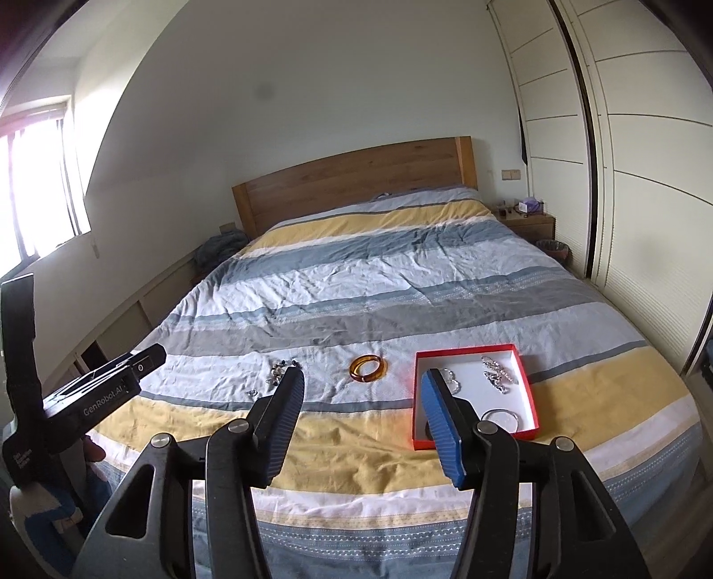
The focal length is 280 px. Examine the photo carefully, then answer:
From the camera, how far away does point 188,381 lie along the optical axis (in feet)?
2.088

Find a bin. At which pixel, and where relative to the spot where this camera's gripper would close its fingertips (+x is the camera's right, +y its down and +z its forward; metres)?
[553, 250], offset (1.282, -0.398, 1.383)

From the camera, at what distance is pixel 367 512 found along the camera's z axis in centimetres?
30.3

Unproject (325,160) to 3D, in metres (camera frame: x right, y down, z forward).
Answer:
(-0.276, -1.040, 1.789)

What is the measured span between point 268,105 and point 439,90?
4.218ft

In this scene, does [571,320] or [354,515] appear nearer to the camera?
[354,515]

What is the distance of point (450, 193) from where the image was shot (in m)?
1.604

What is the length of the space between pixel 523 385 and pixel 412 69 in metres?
2.125

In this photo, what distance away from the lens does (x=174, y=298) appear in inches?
67.55

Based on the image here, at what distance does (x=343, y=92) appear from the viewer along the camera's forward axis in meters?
1.571

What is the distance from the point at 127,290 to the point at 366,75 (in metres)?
2.215

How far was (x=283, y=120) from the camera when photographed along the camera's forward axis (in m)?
1.677

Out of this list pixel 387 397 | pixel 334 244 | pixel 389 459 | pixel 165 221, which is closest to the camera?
pixel 389 459

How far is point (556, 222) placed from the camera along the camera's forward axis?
1534 millimetres

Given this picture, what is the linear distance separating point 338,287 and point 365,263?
20.7 centimetres

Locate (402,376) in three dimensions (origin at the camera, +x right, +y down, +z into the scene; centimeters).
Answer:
(7.9, 14.7, 54.0)

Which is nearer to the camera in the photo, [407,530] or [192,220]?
[407,530]

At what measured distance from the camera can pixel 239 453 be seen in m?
0.068
